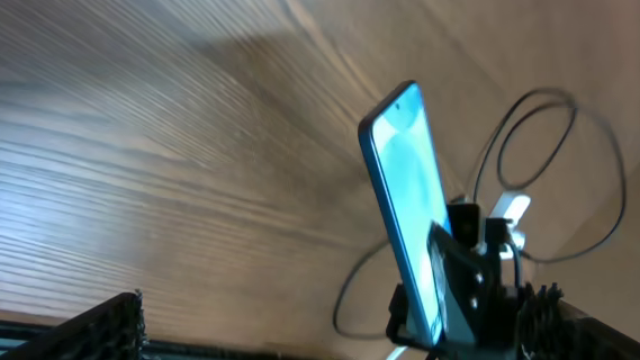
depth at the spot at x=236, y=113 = 32.3 cm
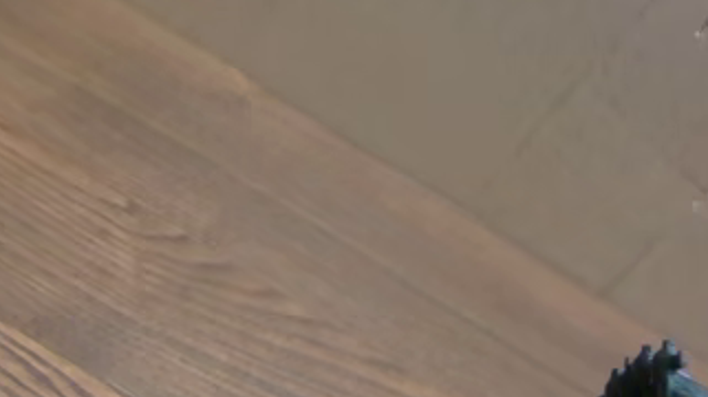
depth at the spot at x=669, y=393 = 8.7 cm
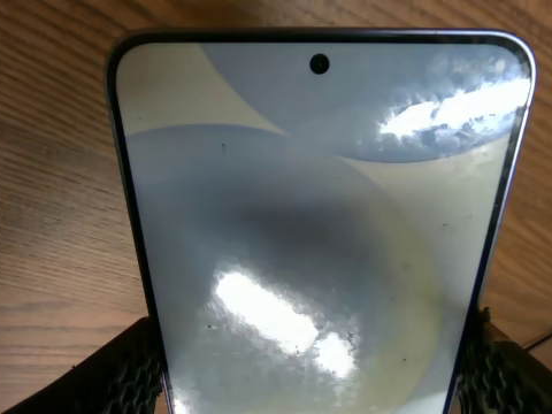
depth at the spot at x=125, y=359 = 8.1 cm
